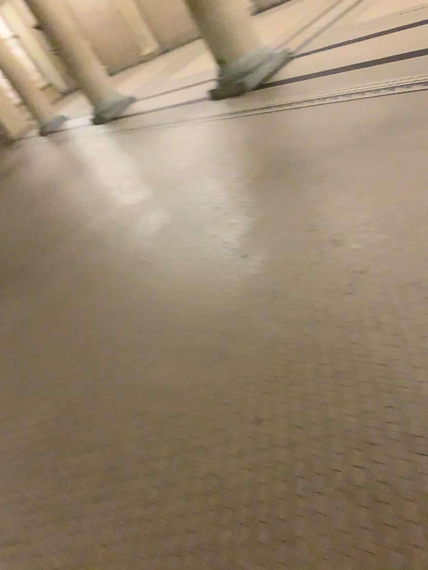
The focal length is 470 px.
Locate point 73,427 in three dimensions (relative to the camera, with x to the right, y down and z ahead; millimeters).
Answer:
(-620, 662, 2113)

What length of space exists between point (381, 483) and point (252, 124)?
148 inches

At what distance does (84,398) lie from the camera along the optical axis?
224cm

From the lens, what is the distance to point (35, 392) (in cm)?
253

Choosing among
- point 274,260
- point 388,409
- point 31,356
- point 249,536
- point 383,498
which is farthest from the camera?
point 31,356

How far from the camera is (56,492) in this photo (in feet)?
6.05

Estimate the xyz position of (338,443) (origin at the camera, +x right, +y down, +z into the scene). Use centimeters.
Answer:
(37, 48, 138)

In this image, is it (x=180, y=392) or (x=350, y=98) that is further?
(x=350, y=98)

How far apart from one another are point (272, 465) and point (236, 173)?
2540mm

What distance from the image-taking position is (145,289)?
9.27 feet

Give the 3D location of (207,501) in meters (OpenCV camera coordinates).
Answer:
(-0.02, 0.68, 1.45)

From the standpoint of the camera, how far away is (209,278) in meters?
2.53

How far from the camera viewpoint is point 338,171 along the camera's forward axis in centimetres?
272

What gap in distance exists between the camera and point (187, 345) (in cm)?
215

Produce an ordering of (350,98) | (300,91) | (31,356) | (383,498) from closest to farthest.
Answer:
(383,498)
(31,356)
(350,98)
(300,91)

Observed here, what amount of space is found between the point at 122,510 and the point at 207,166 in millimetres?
3058

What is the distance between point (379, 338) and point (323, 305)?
1.06 ft

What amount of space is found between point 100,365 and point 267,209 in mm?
1307

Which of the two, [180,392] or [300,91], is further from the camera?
[300,91]

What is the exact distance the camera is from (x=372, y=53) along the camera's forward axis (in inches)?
165

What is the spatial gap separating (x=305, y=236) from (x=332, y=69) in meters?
2.79

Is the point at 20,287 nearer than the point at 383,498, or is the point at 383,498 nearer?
the point at 383,498

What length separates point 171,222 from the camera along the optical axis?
11.5 ft
